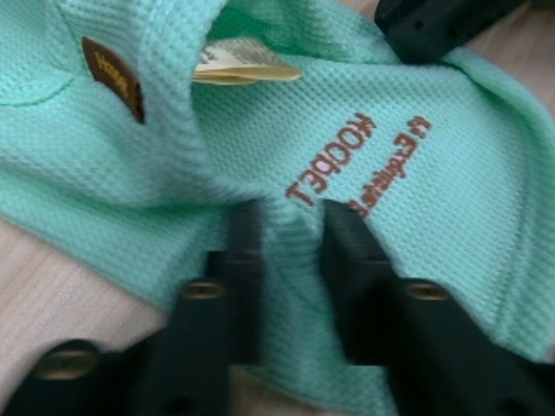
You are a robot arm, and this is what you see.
In this picture, how far from the camera is the cloth at pixel (411, 189)? Report lengths in centimetres. 11.3 centimeters
Could you tell me how far apart the yellowish label at pixel (247, 66) and the brown tag at pixel (113, 77) really are? Report lengths in centimetres. 3.5 centimeters
Estimate the camera's range to the yellowish label at pixel (247, 66). Report lengths in centimetres. 10.4 centimeters
Please compute the straight-line distance between the spot at pixel (71, 23) and the cloth at pixel (411, 189). Report lengths in centimetres. 10.4 centimeters
